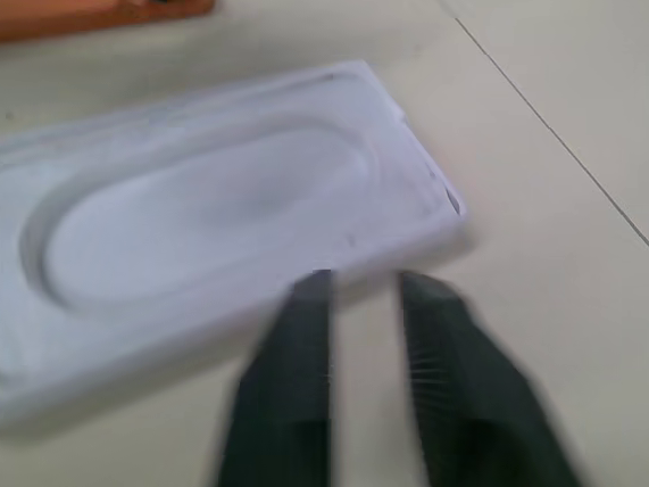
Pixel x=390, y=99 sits 8.4 inches from the camera.
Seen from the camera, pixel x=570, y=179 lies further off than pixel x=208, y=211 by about 1.6 inches.
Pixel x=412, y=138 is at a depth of 7.8 inches.
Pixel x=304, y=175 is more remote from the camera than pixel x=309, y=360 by 4.6 inches.
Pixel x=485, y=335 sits 2.8 inches from the camera.
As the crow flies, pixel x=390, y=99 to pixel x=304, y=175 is 2.5 inches.
